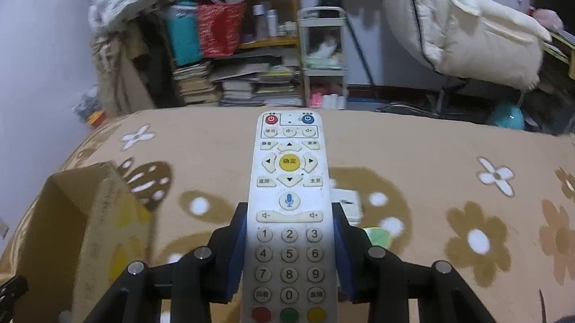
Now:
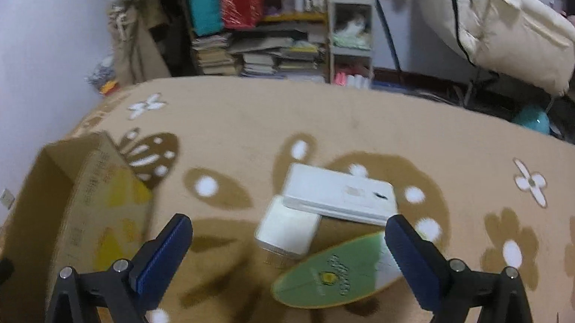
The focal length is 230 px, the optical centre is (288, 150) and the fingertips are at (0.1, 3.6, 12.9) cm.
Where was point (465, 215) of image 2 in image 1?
[427, 212]
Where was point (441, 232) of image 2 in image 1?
[404, 227]
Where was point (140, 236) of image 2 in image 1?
[144, 251]
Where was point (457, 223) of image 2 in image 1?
[419, 219]
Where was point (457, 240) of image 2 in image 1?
[419, 233]
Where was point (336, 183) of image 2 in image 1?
[309, 194]
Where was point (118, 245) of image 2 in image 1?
[127, 258]
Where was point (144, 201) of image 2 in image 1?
[146, 221]
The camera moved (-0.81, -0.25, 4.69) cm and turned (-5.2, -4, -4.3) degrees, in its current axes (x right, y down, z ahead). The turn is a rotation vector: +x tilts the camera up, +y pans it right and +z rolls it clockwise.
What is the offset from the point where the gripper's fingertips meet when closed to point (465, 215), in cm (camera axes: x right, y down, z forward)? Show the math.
In image 1: (427, 212)
Lens distortion: too large to triangulate
Depth by eye ≈ 18.7 cm
Right of the camera ≈ 19.2 cm
Down from the camera ≈ 7.1 cm
Offset = (right, down, depth) − fingertips = (19.2, 7.1, 18.7) − (0.1, 3.6, 12.9) = (19.1, 3.5, 5.8) cm
Would closing now pinch that exact spot? no
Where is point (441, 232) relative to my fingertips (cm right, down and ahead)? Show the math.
In image 1: (404, 227)
Lens distortion: too large to triangulate
Depth by eye ≈ 18.0 cm
Right of the camera ≈ 15.2 cm
Down from the camera ≈ 8.1 cm
Offset = (right, down, depth) − fingertips = (15.2, 8.1, 18.0) − (0.1, 3.6, 12.9) = (15.1, 4.5, 5.1) cm
Would closing now pinch that exact spot? no
